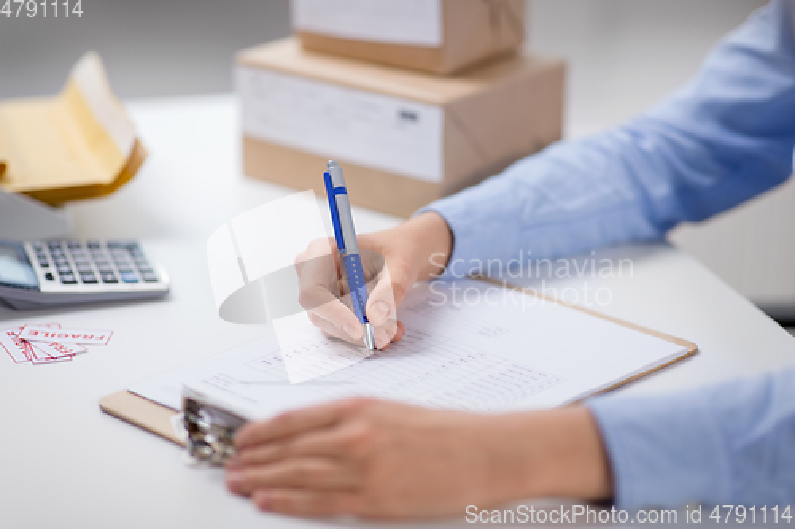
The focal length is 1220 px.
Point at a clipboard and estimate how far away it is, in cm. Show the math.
Position in the image: (166, 415)
Edge pixels: (104, 410), (690, 343)
Span in pixels = sqrt((690 - 104)^2 + (410 - 343)^2) = 590 px
True span ≈ 36.3 cm
Distance from the camera = focal length * true span / span in pixels = 1220 * 36.3 / 590 = 75.1 cm
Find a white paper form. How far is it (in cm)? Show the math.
Position in the image: (441, 361)
Edge pixels: (131, 389), (679, 347)
Span in pixels = sqrt((679 - 131)^2 + (389 - 347)^2) = 550 px
True span ≈ 36.0 cm
Distance from the camera = focal length * true span / span in pixels = 1220 * 36.0 / 550 = 79.9 cm
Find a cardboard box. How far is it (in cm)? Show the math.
Position in the image: (391, 121)
Edge pixels: (242, 121), (560, 124)
Span in pixels = sqrt((560 - 242)^2 + (124 - 121)^2) = 318 px
True span ≈ 28.6 cm
Distance from the camera = focal length * true span / span in pixels = 1220 * 28.6 / 318 = 109.7 cm
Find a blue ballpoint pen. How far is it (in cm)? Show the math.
Position in the image: (347, 245)
Edge pixels: (329, 162), (371, 350)
Span in pixels = sqrt((371 - 329)^2 + (350 - 162)^2) = 193 px
True span ≈ 13.0 cm
Distance from the camera = focal length * true span / span in pixels = 1220 * 13.0 / 193 = 82.2 cm
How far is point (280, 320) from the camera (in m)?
0.858
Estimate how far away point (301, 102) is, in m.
1.119
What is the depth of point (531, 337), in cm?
83.2
